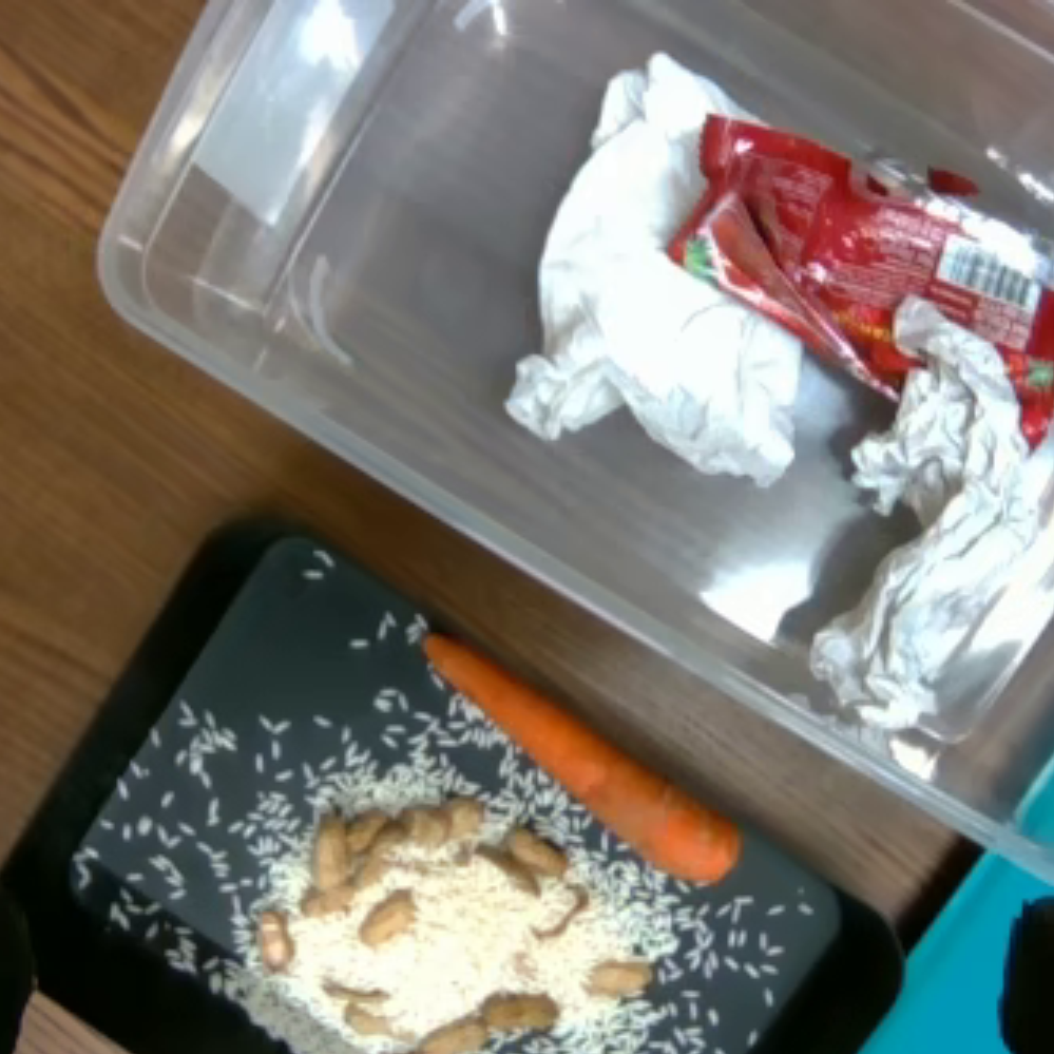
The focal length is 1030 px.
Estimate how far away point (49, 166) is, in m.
0.37
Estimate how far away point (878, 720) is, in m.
0.32
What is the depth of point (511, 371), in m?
0.36
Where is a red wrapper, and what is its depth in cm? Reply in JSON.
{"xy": [827, 238], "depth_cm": 30.9}
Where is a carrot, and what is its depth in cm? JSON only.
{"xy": [682, 837], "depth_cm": 34.4}
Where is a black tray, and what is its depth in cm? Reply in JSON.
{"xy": [280, 621], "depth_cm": 37.3}
